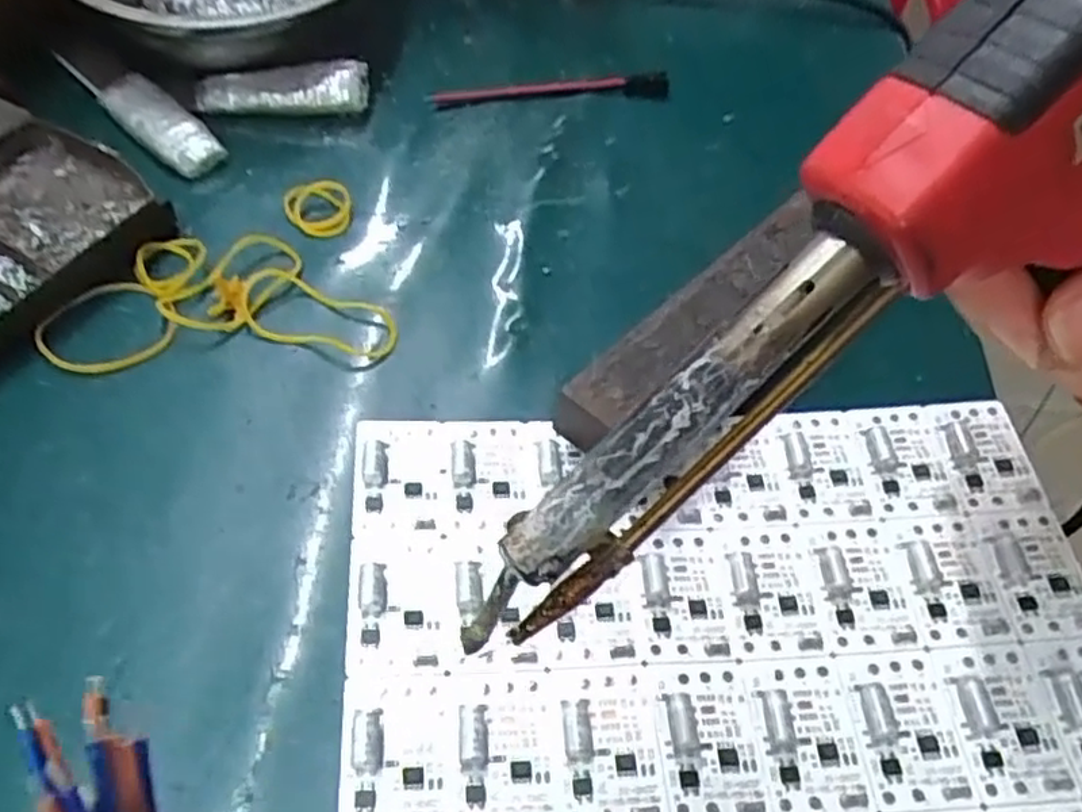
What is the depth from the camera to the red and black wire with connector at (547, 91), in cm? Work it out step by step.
Edge pixels: (431, 95), (669, 86)
Real span across the view ≈ 10.0 cm
Span in pixels = √((669 - 431)² + (95 - 86)²) = 238 px
Focal length ≈ 850 px
Distance = focal length × real span / span in pixels = 850 × 10.0 / 238 = 35.7 cm
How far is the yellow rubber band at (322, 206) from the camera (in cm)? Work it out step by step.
Edge pixels: (283, 208), (353, 208)
Real span across the view ≈ 2.6 cm
Span in pixels = 353 - 283 = 70 px
Distance = focal length × real span / span in pixels = 850 × 2.6 / 70 = 31.6 cm
